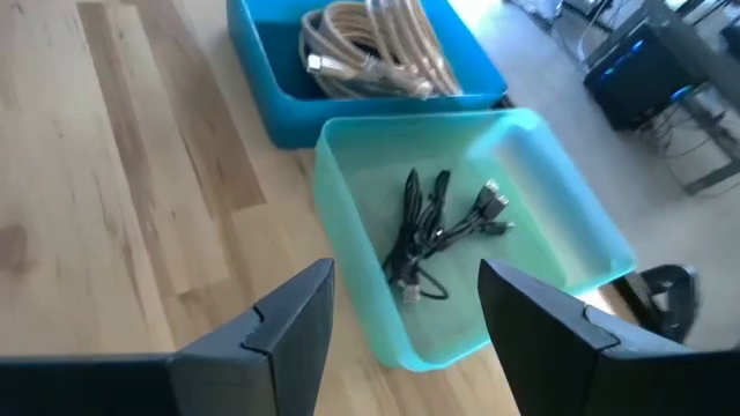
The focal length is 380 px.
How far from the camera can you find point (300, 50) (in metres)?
0.38

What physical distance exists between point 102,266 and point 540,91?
2.65 metres

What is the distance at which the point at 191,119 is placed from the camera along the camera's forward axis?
0.31 meters

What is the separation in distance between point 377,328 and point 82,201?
0.699 feet

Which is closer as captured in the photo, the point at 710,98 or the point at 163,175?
the point at 163,175

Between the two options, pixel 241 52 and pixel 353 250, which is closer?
pixel 353 250

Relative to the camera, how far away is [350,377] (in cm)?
25.6

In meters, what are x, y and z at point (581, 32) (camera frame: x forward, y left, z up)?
(3.060, -1.692, 1.466)

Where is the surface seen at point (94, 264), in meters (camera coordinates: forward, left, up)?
(0.230, 0.176, -0.034)

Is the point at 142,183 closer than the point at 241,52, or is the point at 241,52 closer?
the point at 142,183

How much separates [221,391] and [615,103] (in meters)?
3.12

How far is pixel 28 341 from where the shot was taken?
0.20 m

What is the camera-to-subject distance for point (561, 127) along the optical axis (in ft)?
7.57

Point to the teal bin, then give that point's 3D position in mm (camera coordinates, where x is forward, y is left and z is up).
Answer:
(348, 197), at (249, 18, 9)

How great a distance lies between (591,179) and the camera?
7.092 feet

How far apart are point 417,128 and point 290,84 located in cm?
13.8

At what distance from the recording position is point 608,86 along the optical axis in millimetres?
2592

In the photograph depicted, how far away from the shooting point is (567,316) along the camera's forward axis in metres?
0.07
